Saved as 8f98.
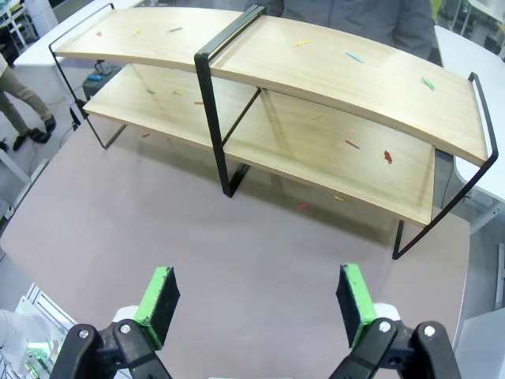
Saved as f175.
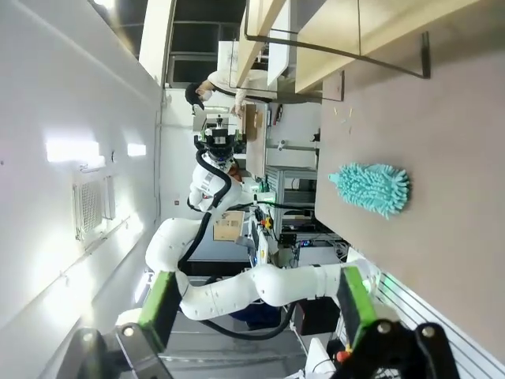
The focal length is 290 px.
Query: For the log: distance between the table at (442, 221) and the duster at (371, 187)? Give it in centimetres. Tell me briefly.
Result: Roughly 18.9cm.
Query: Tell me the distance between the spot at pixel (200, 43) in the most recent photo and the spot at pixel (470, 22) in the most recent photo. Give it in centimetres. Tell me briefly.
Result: Around 585.5cm, point to point.
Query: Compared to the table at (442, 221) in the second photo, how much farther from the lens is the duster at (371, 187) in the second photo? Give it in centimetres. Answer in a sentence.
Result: I'd say 16.0cm.
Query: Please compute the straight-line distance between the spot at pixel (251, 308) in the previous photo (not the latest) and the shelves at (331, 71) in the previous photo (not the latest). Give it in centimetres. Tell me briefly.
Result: ~43.5cm
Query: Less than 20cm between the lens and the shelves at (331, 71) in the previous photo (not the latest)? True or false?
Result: false
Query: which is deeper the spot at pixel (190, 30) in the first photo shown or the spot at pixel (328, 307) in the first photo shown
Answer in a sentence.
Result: I think the spot at pixel (328, 307) in the first photo shown.
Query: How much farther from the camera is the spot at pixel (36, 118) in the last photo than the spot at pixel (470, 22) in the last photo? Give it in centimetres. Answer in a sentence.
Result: That's about 144.8cm.
